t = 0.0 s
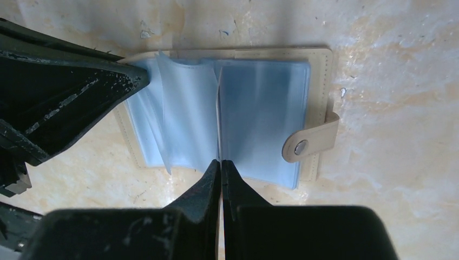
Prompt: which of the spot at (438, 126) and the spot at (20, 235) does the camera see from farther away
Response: the spot at (20, 235)

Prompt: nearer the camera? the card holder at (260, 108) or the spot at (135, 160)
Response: the card holder at (260, 108)

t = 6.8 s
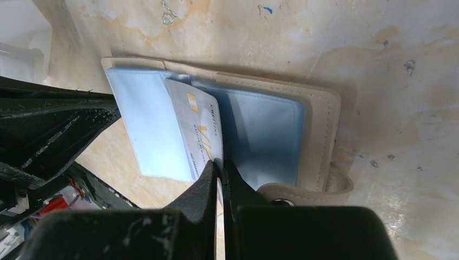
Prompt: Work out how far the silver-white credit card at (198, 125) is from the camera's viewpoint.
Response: 14.3 cm

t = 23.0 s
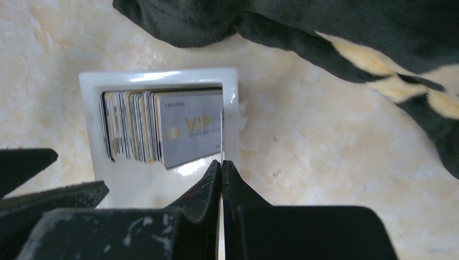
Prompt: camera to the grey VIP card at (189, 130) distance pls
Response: 18.6 cm

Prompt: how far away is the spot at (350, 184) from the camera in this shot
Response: 24.2 cm

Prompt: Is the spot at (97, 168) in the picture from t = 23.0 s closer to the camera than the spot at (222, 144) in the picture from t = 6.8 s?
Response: no

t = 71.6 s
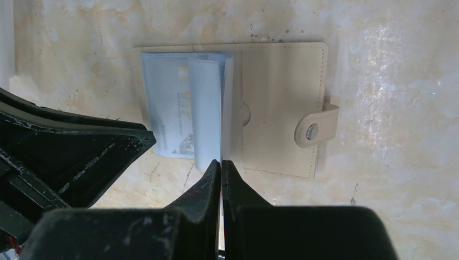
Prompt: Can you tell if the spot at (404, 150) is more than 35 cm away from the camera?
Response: no

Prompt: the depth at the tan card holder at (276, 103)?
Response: 18.3 cm

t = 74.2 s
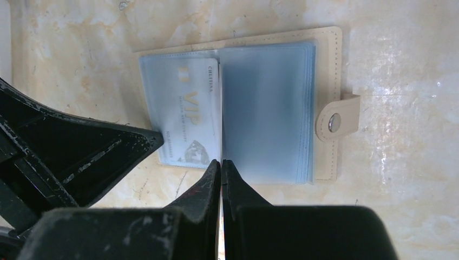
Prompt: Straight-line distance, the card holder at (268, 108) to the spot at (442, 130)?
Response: 10.5 cm

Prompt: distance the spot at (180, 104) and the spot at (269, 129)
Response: 7.3 cm

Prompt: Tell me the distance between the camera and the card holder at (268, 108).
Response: 16.6 cm

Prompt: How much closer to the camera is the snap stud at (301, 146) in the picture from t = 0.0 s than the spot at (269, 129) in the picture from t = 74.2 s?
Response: 2.6 cm

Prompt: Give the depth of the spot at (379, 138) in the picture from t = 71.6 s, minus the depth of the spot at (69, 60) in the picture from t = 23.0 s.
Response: -8.6 cm

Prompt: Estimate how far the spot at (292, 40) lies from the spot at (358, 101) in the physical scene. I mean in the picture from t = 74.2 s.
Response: 5.8 cm

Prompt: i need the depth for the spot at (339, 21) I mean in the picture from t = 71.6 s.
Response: 15.2 cm

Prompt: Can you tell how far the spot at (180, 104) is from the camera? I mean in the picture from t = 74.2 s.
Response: 18.7 cm

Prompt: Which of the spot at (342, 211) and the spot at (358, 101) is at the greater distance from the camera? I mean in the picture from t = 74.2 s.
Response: the spot at (358, 101)

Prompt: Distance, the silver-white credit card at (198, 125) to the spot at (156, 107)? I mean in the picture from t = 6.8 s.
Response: 4.0 cm

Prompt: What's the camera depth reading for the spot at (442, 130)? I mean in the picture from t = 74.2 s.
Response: 13.8 cm

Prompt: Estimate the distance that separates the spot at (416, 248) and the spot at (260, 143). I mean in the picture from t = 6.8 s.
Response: 8.9 cm

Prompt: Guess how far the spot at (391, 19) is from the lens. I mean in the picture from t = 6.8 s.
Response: 7.2 cm

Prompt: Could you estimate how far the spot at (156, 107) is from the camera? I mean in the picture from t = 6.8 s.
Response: 16.2 cm

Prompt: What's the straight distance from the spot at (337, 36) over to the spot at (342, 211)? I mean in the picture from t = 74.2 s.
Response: 13.9 cm

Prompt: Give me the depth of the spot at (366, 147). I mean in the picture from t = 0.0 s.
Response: 16.2 cm

